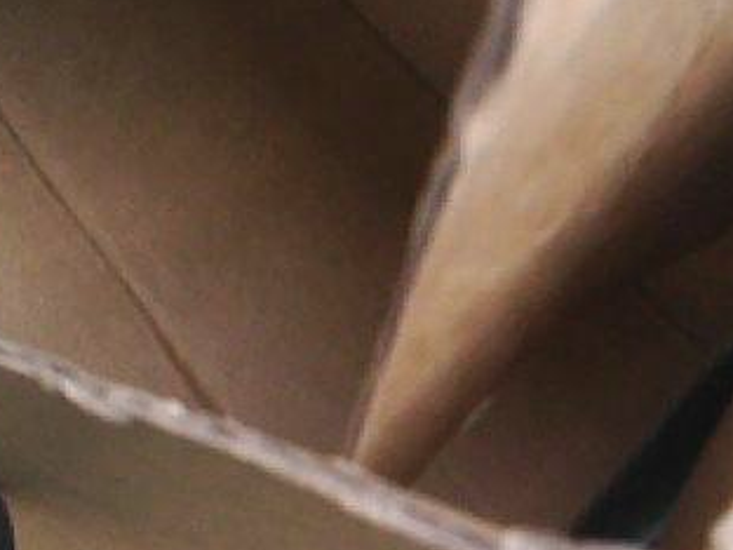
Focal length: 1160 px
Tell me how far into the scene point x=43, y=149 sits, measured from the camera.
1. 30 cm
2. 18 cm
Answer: 1. 30 cm
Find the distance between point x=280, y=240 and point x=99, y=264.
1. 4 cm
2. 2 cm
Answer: 1. 4 cm
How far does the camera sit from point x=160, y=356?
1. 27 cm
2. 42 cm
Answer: 1. 27 cm
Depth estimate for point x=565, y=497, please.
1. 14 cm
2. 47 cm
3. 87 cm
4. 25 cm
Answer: 4. 25 cm
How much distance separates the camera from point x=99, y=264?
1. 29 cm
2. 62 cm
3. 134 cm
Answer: 1. 29 cm
